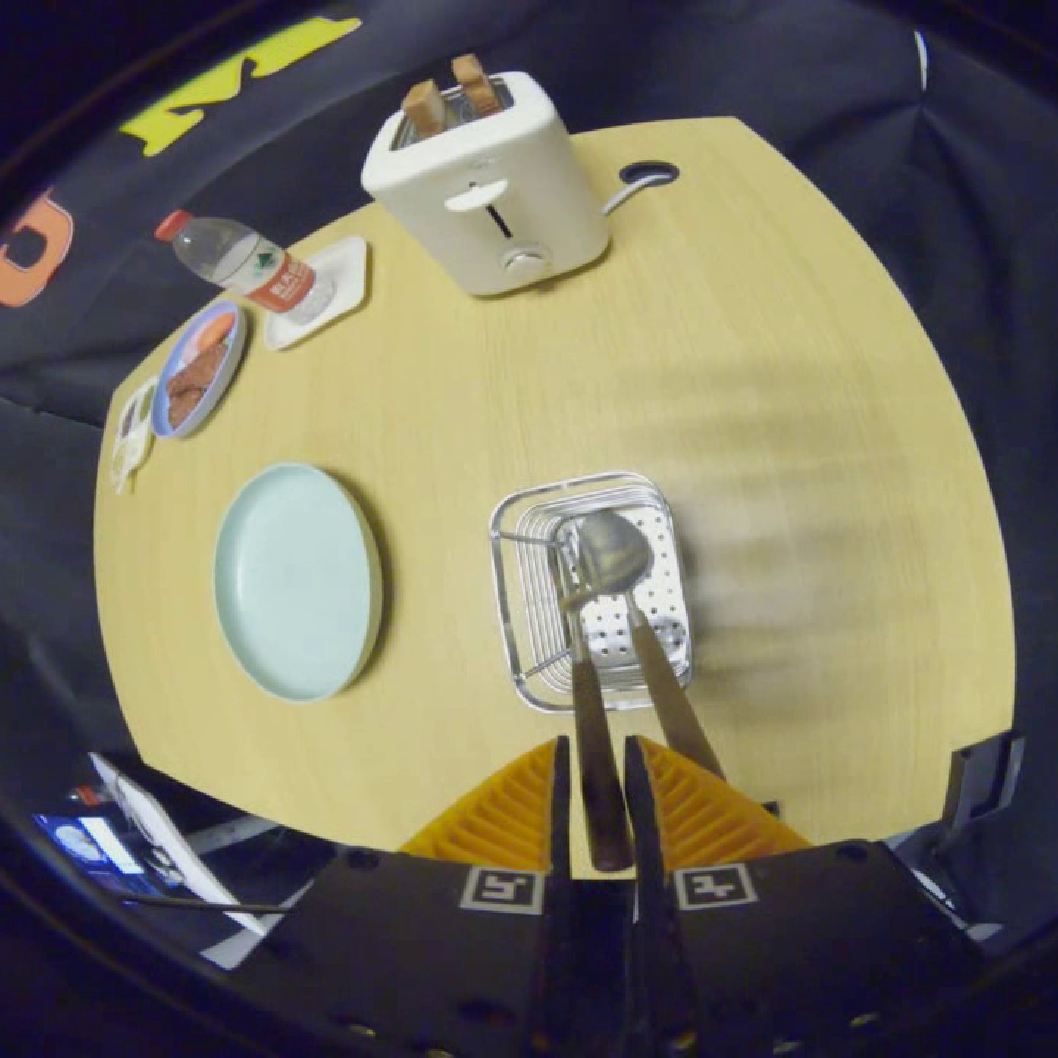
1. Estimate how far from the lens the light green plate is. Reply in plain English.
Looking through the camera, the light green plate is about 327 mm away.
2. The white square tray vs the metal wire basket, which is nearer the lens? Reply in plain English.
Of the metal wire basket and the white square tray, the one nearer the lens is the metal wire basket.
